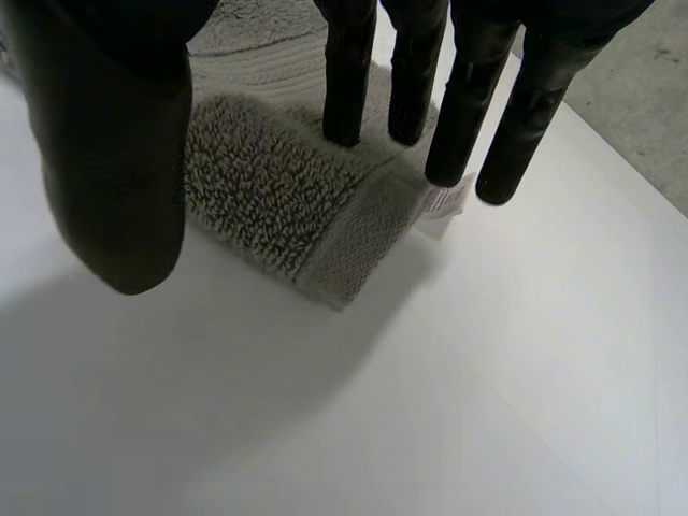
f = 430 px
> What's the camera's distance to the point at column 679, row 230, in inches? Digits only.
19.5
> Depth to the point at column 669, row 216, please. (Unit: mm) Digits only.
513
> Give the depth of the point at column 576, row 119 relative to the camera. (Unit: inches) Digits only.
21.8
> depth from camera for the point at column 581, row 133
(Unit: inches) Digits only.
20.7
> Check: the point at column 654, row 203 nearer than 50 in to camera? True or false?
True.
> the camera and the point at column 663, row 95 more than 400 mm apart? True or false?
True.
